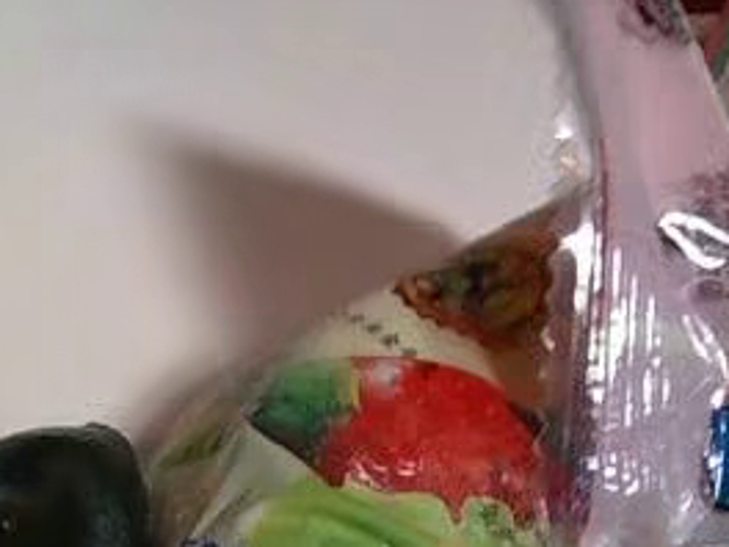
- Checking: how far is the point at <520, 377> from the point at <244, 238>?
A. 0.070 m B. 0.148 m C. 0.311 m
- A
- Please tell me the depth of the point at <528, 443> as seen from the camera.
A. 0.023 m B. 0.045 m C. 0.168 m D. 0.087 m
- D
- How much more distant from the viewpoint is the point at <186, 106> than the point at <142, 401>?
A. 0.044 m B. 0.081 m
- A
